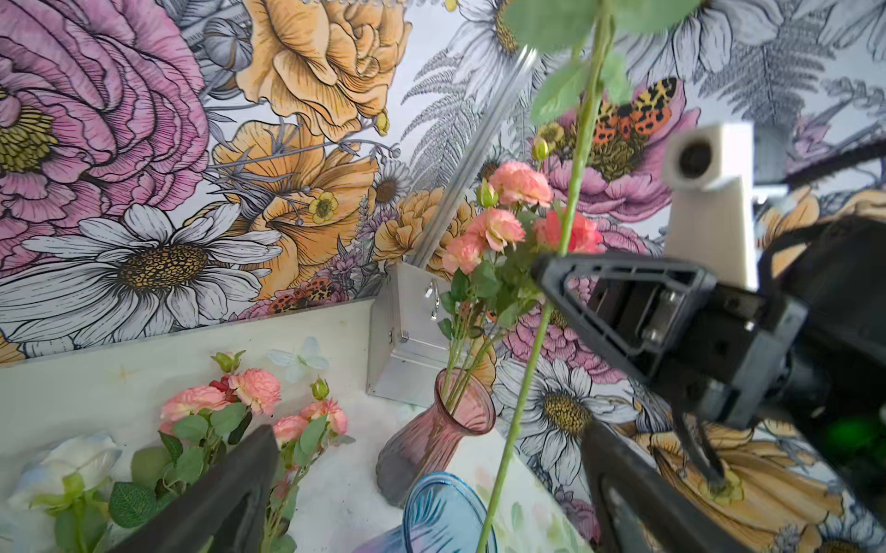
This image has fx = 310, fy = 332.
With a gradient filter shading the lower part of the frame, which of the pink rose located at column 256, row 385 or the blue vase located at column 444, row 511 receives heavier shading?
The blue vase.
In the camera image, which way should you move to go from the pink vase located at column 416, row 454 toward the pink rose located at column 256, row 385, right or left?
Left.
If the pink vase located at column 416, row 454 and the pink rose located at column 256, row 385 traded places, would the pink vase located at column 416, row 454 end up to the right or left of the pink rose located at column 256, row 385?
Left.
